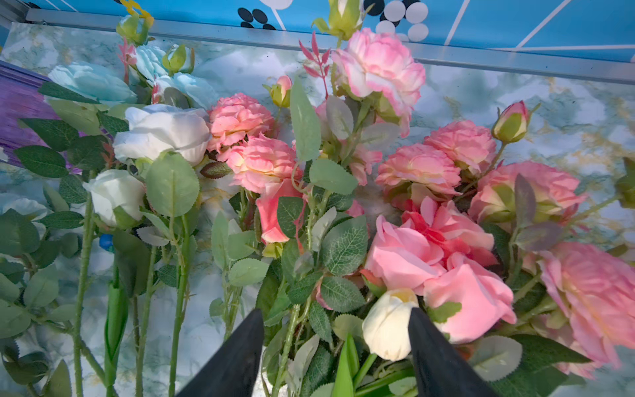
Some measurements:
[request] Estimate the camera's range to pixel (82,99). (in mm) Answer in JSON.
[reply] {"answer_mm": 220}
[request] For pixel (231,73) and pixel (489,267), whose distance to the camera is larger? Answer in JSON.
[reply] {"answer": "pixel (231,73)"}
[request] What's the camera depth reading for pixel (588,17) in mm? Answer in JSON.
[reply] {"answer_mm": 238}
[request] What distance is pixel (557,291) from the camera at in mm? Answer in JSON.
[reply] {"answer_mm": 143}
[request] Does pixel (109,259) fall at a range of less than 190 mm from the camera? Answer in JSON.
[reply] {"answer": false}
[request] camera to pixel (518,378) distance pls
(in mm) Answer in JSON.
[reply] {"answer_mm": 148}
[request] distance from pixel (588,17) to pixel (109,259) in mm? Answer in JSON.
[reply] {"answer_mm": 609}
